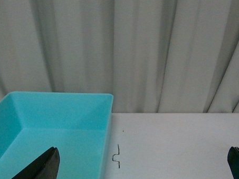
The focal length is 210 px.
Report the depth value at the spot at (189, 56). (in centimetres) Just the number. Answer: 49.6
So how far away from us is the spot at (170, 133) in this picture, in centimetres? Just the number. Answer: 51.4
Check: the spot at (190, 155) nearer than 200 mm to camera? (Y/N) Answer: N
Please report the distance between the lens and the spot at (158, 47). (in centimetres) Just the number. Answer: 49.4
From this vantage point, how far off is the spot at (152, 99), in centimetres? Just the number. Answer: 56.8
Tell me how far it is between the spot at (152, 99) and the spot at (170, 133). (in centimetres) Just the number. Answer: 10.5
